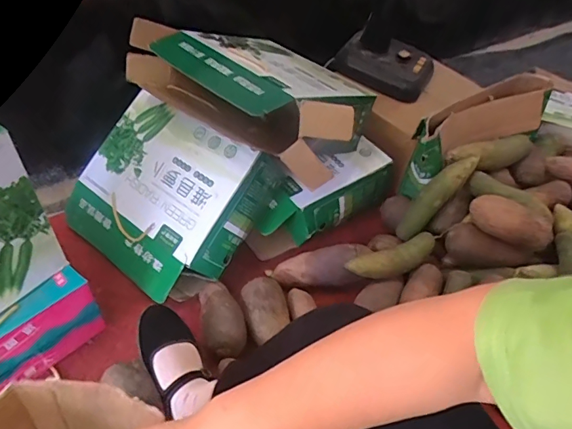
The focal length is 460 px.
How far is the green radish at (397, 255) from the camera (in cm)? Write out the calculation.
Edges: (348, 269), (434, 237)
Physical size ~ 18.2 cm
Size in the image = sqrt((434 - 348)**2 + (269 - 237)**2) = 92 px
Distance from the camera = focal length * physical size / size in the image = 460 * 18.2 / 92 = 91.0 cm
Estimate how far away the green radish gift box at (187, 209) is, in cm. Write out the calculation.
Edges: (248, 146), (150, 298)
Physical size ~ 37.1 cm
Size in the image = sqrt((248 - 150)**2 + (298 - 146)**2) = 181 px
Distance from the camera = focal length * physical size / size in the image = 460 * 37.1 / 181 = 94.3 cm
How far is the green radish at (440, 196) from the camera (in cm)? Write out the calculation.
Edges: (472, 155), (397, 236)
Physical size ~ 22.6 cm
Size in the image = sqrt((472 - 397)**2 + (236 - 155)**2) = 110 px
Distance from the camera = focal length * physical size / size in the image = 460 * 22.6 / 110 = 94.5 cm
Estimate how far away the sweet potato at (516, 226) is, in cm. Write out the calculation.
Edges: (470, 204), (552, 240)
Physical size ~ 17.4 cm
Size in the image = sqrt((552 - 470)**2 + (240 - 204)**2) = 90 px
Distance from the camera = focal length * physical size / size in the image = 460 * 17.4 / 90 = 88.9 cm
